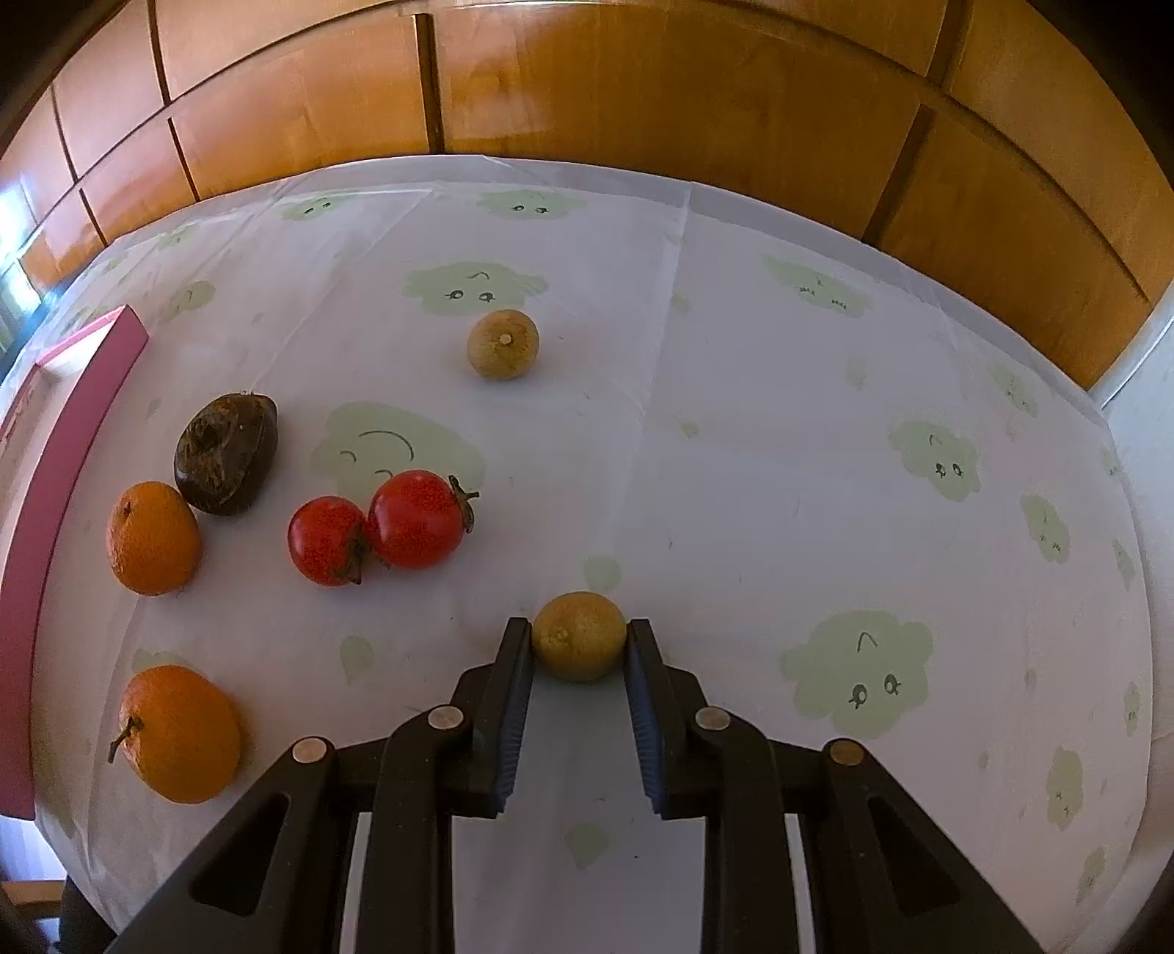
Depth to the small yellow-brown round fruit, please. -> 0.108 m
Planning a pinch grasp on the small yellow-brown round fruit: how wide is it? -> 0.024 m
